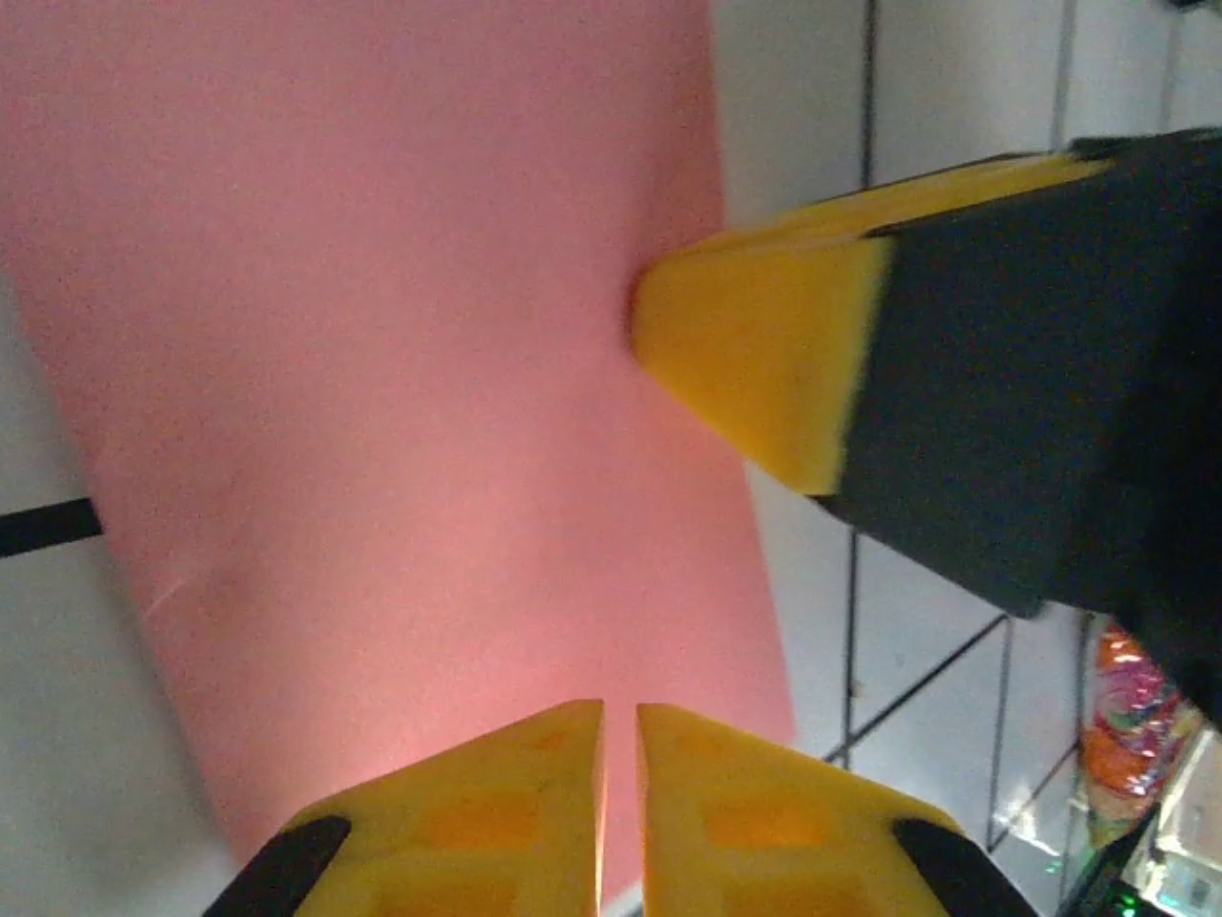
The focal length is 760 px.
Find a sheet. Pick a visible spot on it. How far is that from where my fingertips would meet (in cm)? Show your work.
Where the fingertips would meet: at (618, 738), depth ≈ 9.4 cm
Sheet: at (382, 383), depth ≈ 9.3 cm
Ahead = object depth − fingertip depth = 9.3 − 9.4 = -0.1 cm
Right of the fingertips ≈ -2.9 cm
Down from the fingertips ≈ -4.4 cm
Total distance = √(ahead² + right² + down²) = √((-0.1)² + (-2.9)² + (-4.4)²) = 5.3 cm
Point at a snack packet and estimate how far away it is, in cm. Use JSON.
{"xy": [1127, 698], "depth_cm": 30.4}
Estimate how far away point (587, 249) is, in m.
0.110
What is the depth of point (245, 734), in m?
0.089
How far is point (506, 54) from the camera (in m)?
0.096
